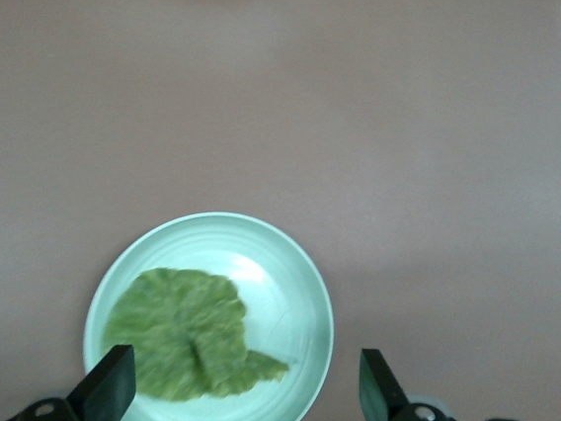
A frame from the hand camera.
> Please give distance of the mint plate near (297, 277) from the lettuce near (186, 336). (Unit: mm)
Roughly 105 mm in a straight line.
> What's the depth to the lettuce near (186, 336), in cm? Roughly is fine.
30 cm, roughly.
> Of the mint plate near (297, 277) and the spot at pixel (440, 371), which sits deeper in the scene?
I'd go with the spot at pixel (440, 371).
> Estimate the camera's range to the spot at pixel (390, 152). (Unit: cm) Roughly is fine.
The depth is 41 cm.
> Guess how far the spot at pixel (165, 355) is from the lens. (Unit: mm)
About 297 mm from the camera.
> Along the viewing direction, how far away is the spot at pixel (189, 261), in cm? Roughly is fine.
33 cm from the camera.
